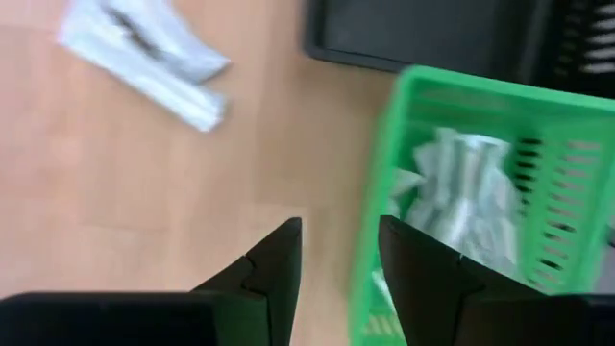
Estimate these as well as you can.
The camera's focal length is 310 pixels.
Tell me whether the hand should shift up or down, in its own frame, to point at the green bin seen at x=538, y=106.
Go up.
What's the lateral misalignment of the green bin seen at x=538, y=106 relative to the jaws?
I'd say 0.093 meters right.
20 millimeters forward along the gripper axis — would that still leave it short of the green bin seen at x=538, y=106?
Yes
